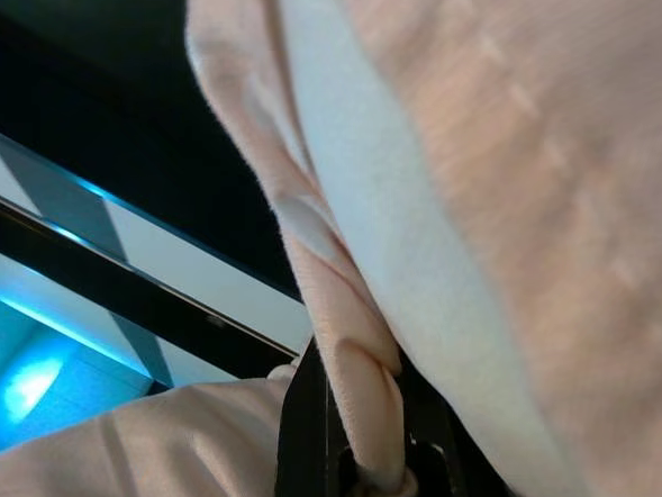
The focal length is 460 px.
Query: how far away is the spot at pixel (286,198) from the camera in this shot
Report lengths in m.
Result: 0.063 meters.
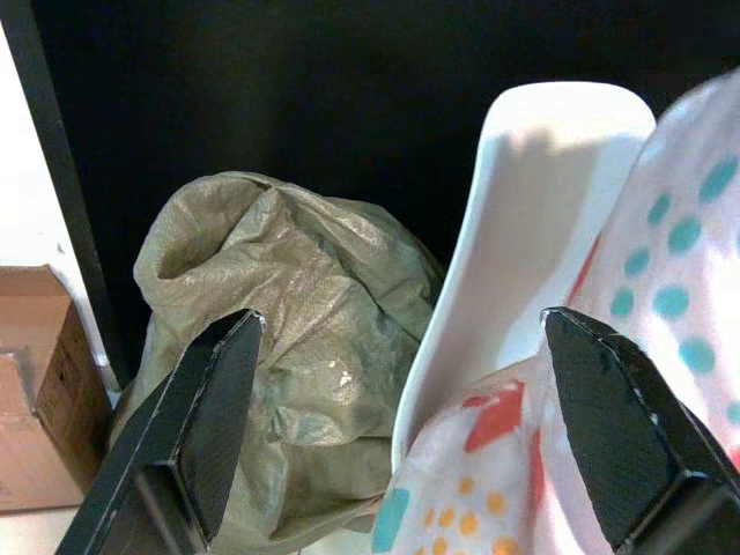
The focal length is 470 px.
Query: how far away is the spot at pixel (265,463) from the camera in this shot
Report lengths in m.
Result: 0.595 meters.
